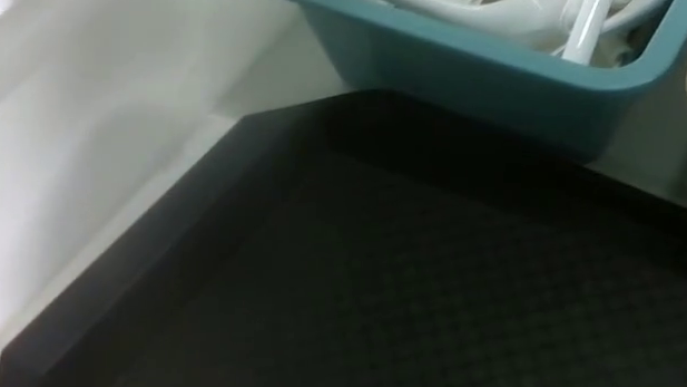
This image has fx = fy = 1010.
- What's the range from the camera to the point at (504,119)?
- It's about 552 millimetres away.
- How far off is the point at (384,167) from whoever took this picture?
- Close to 563 millimetres.
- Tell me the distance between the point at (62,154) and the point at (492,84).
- It comes to 213 millimetres.
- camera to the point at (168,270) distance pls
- It's roughly 510 millimetres from the lens.
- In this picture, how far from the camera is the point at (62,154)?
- 503 millimetres from the camera.
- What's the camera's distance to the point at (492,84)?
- It's roughly 529 millimetres from the lens.
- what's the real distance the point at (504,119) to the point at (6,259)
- My estimate is 257 millimetres.
